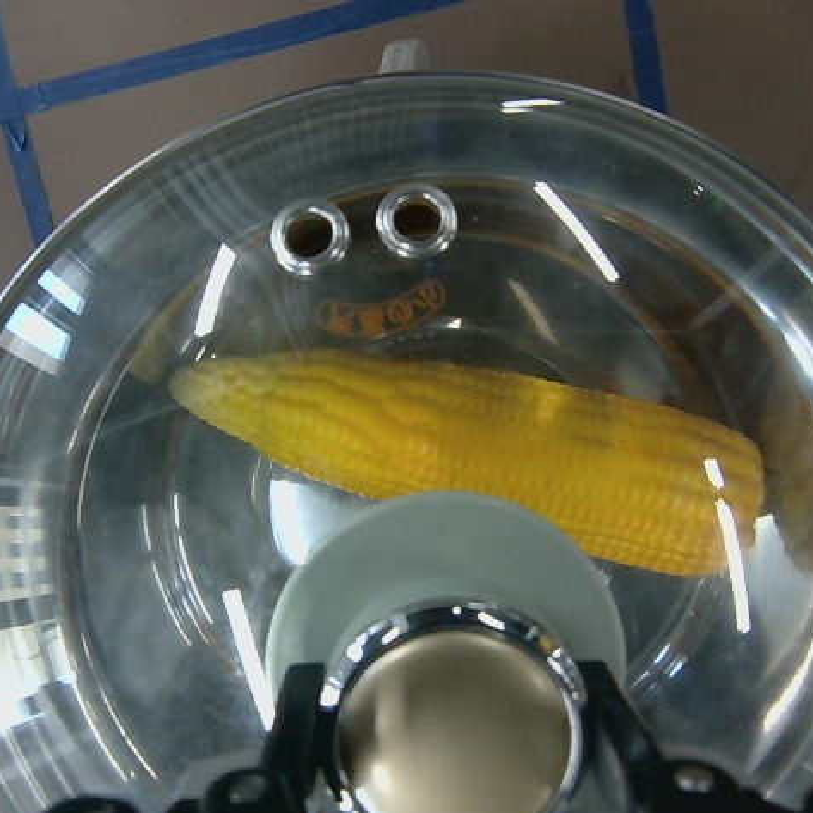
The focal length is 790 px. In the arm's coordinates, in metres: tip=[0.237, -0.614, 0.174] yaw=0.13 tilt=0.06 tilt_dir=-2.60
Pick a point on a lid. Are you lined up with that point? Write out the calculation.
Lid: at (378, 287)
Where the gripper would land: (445, 705)
Offset right in the picture ≈ -0.017 m
Offset up in the picture ≈ 0.087 m
Picture right, in the arm's axes = (cos(yaw), sin(yaw)) = (cos(0.13), sin(0.13)) = (0.992, 0.130)
Picture up, in the arm's axes = (-sin(yaw), cos(yaw)) = (-0.130, 0.992)
Move = offset right × picture right + offset up × picture up = -0.017 × (0.992, 0.130) + 0.087 × (-0.130, 0.992) = (-0.028, 0.084) m
Goal = tip + move = (0.237, -0.614) + (-0.028, 0.084) = (0.209, -0.530) m
Length of the move = √((-0.028)² + 0.084²) = 0.089 m
Lined up (within 0.02 m)? 0.089 ≥ 0.02, so no
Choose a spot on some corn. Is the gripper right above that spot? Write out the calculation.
Corn: at (609, 464)
Where the gripper would land: (445, 705)
Offset right in the picture ≈ 0.048 m
Offset up in the picture ≈ 0.035 m
Picture right, in the arm's axes = (cos(yaw), sin(yaw)) = (cos(0.13), sin(0.13)) = (0.992, 0.130)
Picture up, in the arm's axes = (-sin(yaw), cos(yaw)) = (-0.130, 0.992)
Move = offset right × picture right + offset up × picture up = 0.048 × (0.992, 0.130) + 0.035 × (-0.130, 0.992) = (0.043, 0.041) m
Goal = tip + move = (0.237, -0.614) + (0.043, 0.041) = (0.280, -0.573) m
Length of the move = √(0.043² + 0.041²) = 0.059 m
Lined up (within 0.02 m)? 0.059 ≥ 0.02, so no
